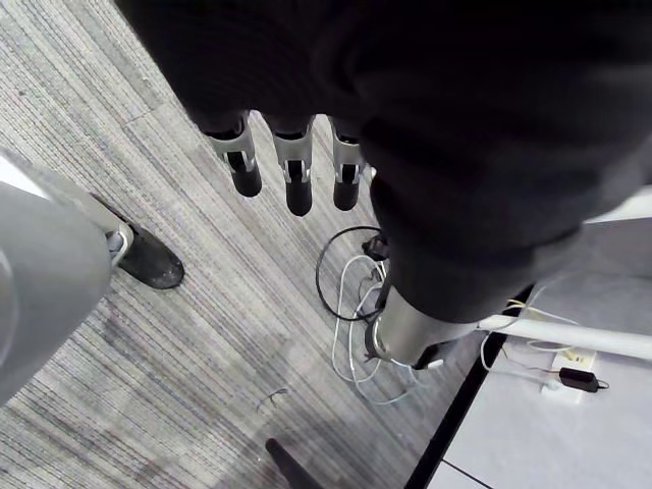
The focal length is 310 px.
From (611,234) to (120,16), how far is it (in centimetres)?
139.8

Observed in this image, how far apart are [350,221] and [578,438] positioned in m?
0.676

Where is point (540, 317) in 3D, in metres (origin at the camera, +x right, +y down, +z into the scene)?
(0.573, 0.179, 0.862)

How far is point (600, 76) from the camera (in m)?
0.032

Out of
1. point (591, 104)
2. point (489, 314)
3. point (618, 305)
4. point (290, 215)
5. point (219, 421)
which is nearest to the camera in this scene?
point (591, 104)

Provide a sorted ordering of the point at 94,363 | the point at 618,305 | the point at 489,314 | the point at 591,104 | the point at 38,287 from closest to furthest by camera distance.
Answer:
the point at 591,104 < the point at 489,314 < the point at 38,287 < the point at 94,363 < the point at 618,305

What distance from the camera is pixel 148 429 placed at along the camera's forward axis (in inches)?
18.89

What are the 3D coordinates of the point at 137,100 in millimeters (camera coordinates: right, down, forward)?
(-323, -248, 497)

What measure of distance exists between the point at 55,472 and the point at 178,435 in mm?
158

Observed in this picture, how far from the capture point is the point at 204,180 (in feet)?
1.794

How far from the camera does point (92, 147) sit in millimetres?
461

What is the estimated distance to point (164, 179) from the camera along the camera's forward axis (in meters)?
0.513

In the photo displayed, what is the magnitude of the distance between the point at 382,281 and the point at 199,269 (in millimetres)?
404

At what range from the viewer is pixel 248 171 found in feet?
0.497

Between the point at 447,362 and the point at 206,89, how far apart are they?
0.936 meters

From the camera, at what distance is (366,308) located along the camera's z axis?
72.2 centimetres

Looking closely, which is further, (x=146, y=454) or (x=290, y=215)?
(x=290, y=215)

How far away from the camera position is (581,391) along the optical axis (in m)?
0.715

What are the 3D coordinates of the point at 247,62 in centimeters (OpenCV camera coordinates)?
(-1.8, -3.9, 6.3)

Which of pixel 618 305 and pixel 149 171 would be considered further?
pixel 618 305

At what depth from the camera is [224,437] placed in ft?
1.776

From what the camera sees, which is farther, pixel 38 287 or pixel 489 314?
pixel 38 287

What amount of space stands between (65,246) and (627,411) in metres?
0.952
